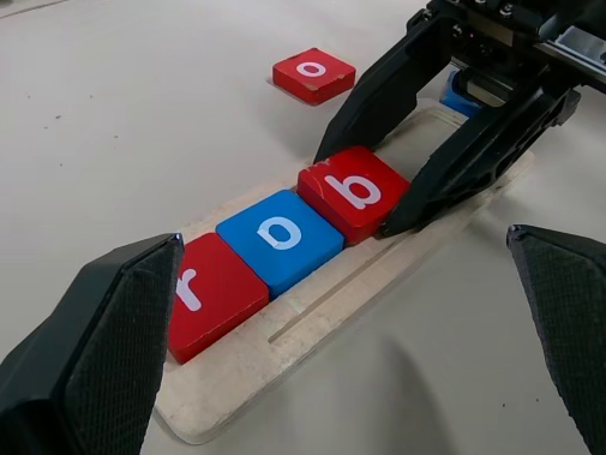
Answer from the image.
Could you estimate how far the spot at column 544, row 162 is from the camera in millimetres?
Approx. 200 millimeters

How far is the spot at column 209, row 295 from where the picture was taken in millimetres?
Approx. 133 millimeters

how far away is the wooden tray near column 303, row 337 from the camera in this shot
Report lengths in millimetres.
Approx. 134 millimeters

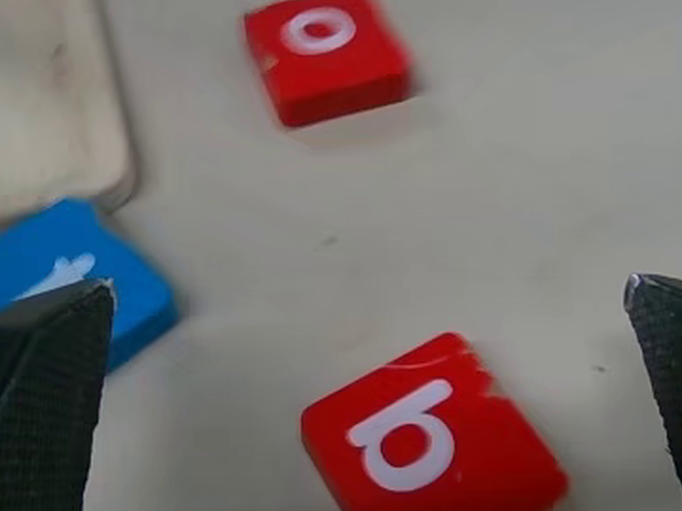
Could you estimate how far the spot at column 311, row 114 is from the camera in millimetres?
Approx. 156 millimeters

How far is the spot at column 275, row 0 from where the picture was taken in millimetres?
Approx. 181 millimeters

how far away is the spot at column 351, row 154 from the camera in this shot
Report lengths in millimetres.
Approx. 154 millimeters

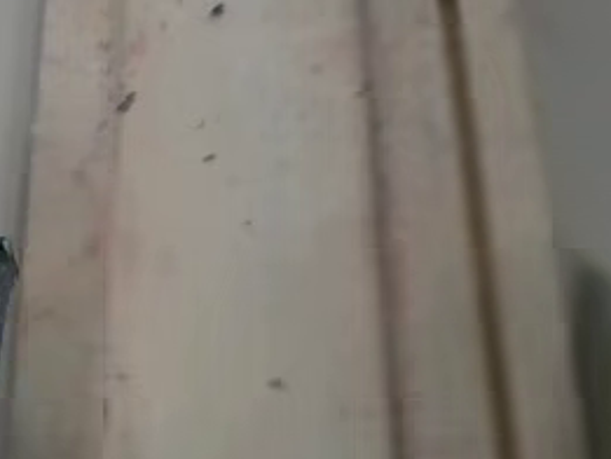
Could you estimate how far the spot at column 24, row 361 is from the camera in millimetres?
Approx. 105 millimeters

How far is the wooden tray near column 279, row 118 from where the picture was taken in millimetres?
Approx. 118 millimeters

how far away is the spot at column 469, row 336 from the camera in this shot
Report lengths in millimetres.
Approx. 108 millimeters

